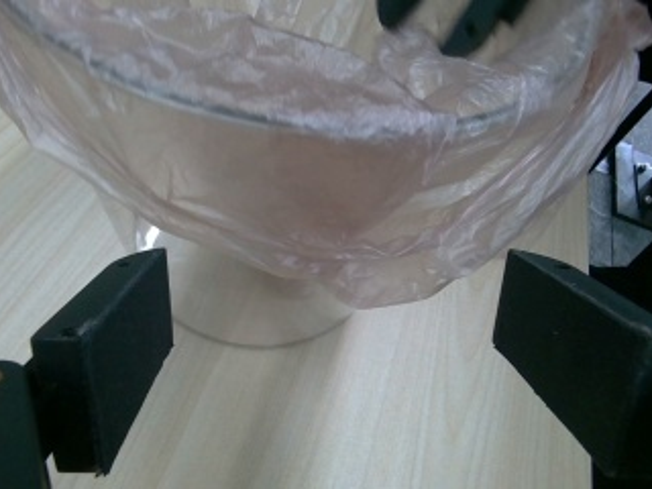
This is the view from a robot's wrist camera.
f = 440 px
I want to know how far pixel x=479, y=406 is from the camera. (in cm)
22.6 cm

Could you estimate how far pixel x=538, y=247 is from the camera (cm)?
28.7 cm

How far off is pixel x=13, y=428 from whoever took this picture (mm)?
51 mm

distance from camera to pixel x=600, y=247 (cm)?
122.0 cm

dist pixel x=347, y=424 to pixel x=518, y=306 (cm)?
13.6 cm

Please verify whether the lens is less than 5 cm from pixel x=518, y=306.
no

